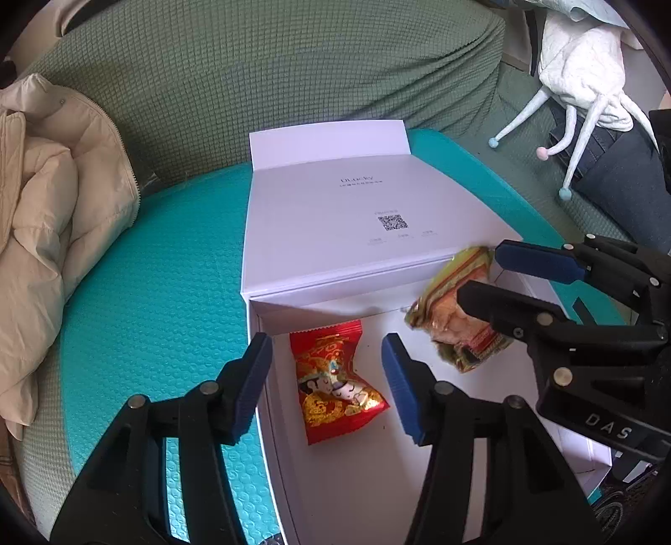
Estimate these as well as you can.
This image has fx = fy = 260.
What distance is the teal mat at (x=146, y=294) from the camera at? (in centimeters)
20.8
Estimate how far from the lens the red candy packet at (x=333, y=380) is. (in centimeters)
14.3
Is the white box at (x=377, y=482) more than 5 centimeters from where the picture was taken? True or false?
True
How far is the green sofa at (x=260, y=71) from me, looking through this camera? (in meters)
0.257
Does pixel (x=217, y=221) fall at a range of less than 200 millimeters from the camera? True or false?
False
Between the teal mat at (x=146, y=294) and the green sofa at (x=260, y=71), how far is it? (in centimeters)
30.3
